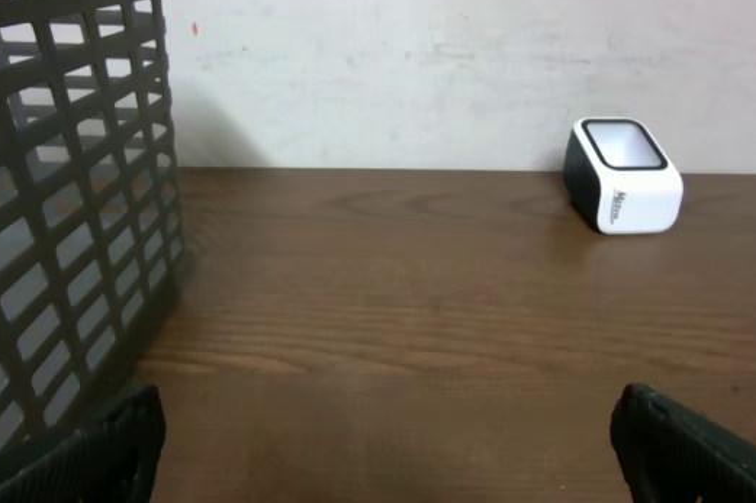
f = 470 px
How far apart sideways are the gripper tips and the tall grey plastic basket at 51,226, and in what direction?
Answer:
Left by 15.4 cm
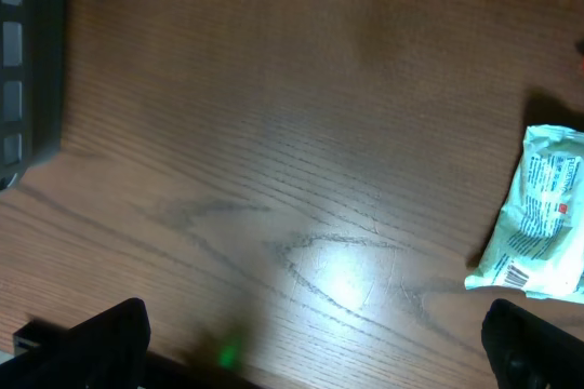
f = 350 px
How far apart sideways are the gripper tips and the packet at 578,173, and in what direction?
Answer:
Right by 15.1 cm
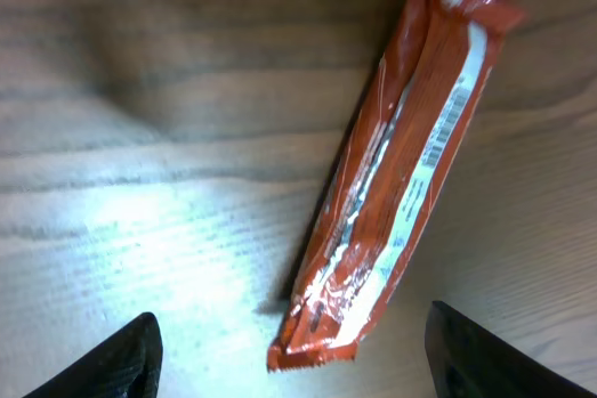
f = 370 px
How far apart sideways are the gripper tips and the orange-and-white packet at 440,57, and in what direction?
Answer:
Right by 5.9 cm
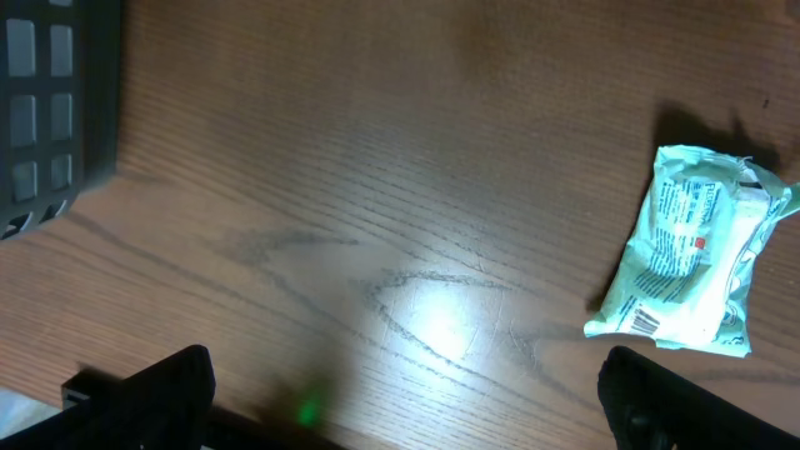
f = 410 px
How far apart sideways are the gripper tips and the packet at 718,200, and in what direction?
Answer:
Right by 15.8 cm
